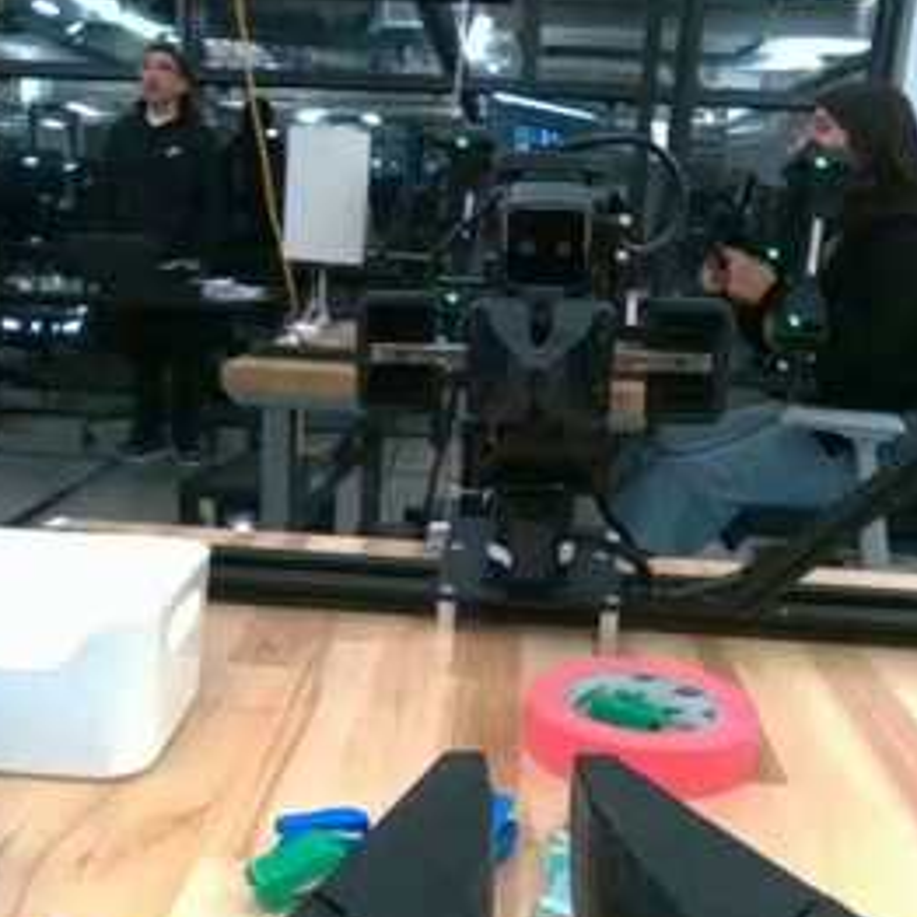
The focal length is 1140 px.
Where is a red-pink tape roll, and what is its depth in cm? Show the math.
Pixel: (698, 761)
Opposite edges: (525, 701), (759, 746)
Apparent size = √((759 - 525)² + (746 - 701)²) = 238 px
Physical size ≈ 11.6 cm
Distance = focal length × physical size / apparent size = 1140 × 11.6 / 238 = 55.6 cm
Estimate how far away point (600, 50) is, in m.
4.665
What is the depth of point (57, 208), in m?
4.360
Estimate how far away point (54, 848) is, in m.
0.467
